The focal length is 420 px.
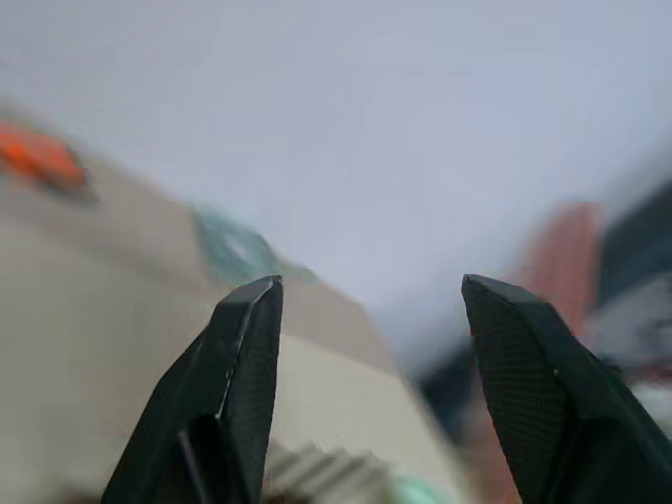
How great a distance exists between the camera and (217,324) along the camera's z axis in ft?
0.24

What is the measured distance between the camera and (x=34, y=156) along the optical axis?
415mm

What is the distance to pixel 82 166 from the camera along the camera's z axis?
19.28 inches

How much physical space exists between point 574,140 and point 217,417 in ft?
3.24

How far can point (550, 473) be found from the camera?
0.07 meters

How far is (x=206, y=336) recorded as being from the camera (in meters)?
0.07

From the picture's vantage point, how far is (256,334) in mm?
78

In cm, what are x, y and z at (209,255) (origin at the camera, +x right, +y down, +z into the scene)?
(-17.2, 0.3, 56.3)

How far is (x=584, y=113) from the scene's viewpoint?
822 mm

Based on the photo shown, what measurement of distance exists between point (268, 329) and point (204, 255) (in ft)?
1.63

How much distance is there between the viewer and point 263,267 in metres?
0.60

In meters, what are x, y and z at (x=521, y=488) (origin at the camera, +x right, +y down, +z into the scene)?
(0.034, 0.043, 0.074)

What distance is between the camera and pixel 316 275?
817 millimetres

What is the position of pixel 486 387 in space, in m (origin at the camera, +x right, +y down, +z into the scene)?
(0.034, 0.030, 0.094)
